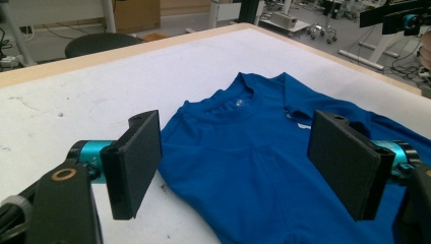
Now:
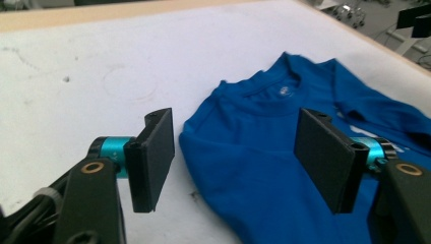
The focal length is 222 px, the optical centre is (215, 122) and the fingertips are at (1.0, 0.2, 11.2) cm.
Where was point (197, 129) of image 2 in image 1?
[166, 139]
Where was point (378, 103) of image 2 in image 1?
[321, 102]
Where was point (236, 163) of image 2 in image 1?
[196, 159]
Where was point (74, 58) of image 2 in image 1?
[66, 98]
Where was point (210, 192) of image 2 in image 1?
[175, 182]
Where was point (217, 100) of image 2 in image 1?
[181, 116]
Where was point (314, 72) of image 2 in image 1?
[267, 85]
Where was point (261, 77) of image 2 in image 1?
[220, 95]
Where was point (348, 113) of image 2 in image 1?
[292, 113]
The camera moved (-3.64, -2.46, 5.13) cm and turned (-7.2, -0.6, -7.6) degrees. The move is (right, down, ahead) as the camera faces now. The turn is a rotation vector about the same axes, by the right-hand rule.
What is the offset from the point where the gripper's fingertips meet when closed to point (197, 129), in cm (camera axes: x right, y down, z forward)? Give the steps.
Match in image 1: (166, 139)
Lens distortion: small
Without the rotation = (166, 139) rotated by (7.2, 0.6, 7.6) degrees = (168, 105)
Shift in x = 168 − 197 = -29 px
Pixels from centre = 168 − 215 = -47 px
Depth = (focal length × move right − pixels from centre × move ahead) / shift = (222 × (-3.64) − (-47) × 5.13) / (-29) = (-808.08 − (-241.11)) / (-29) = -566.97 / (-29) = 19.6 cm
Right of the camera = (x − centre x) × depth / focal length = (197 − 215) × 19.6 / 222 = -1.6 cm
Down from the camera = (y − centre y) × depth / focal length = (129 − 122) × 19.6 / 222 = 0.6 cm
Offset = (right, down, depth) − fingertips = (-1.6, 0.6, 19.6) − (1.0, 0.2, 11.2) = (-2.6, 0.4, 8.4) cm
Is that point where the fingertips would close? no
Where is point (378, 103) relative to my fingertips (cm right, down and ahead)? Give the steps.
Match in image 1: (321, 102)
Lens distortion: small
Without the rotation = (321, 102) rotated by (7.2, 0.6, 7.6) degrees = (329, 88)
Shift in x = 329 − 378 = -49 px
Pixels from centre = 329 − 215 = 114 px
Depth = (focal length × move right − pixels from centre × move ahead) / shift = (222 × (-3.64) − 114 × 5.13) / (-49) = (-808.08 − 584.82) / (-49) = -1392.9 / (-49) = 28.4 cm
Right of the camera ≈ 21.2 cm
Down from the camera ≈ -2.5 cm
Offset = (right, down, depth) − fingertips = (21.2, -2.5, 28.4) − (1.0, 0.2, 11.2) = (20.2, -2.7, 17.2) cm
Is that point where the fingertips would close? no
